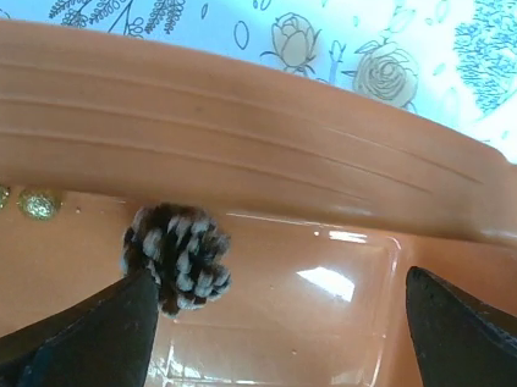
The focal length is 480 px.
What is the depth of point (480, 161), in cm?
8.8
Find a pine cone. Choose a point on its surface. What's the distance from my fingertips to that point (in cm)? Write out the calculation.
Where the fingertips would meet: at (279, 283), depth ≈ 14.9 cm
Pine cone: at (175, 241), depth ≈ 15.9 cm
Forward = object depth - fingertip depth = 15.9 - 14.9 = 1.0 cm
Right of the fingertips ≈ -3.5 cm
Down from the fingertips ≈ -1.3 cm
Straight-line distance = √(forward² + right² + down²) = √(1.0² + (-3.5)² + (-1.3)²) = 3.9 cm
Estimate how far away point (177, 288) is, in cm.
16.1
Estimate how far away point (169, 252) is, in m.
0.159
